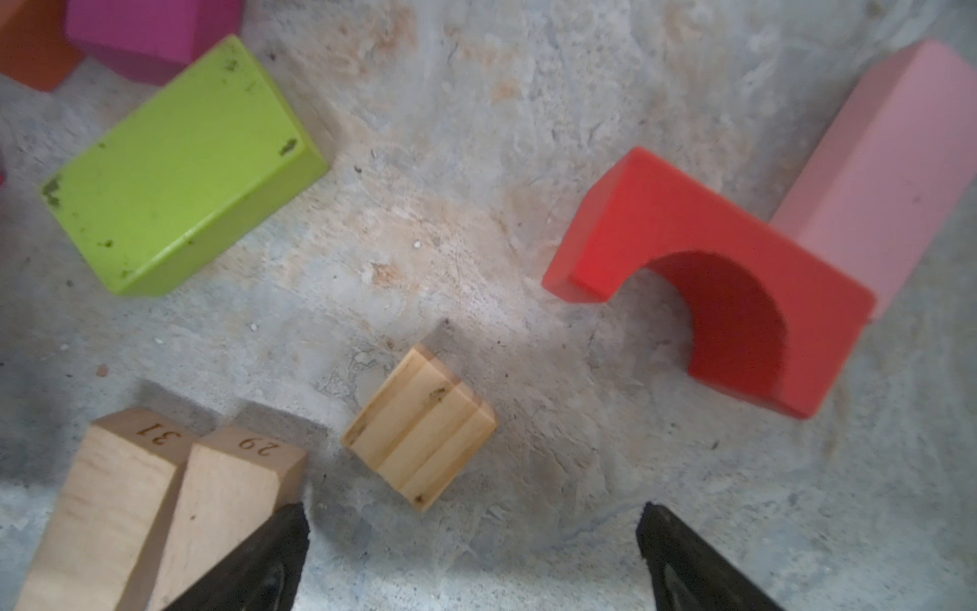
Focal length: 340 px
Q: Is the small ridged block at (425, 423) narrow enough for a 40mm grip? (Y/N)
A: Y
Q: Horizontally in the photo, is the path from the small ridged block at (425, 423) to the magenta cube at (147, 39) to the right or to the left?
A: Left
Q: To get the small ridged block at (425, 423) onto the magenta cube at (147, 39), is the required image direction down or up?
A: Up
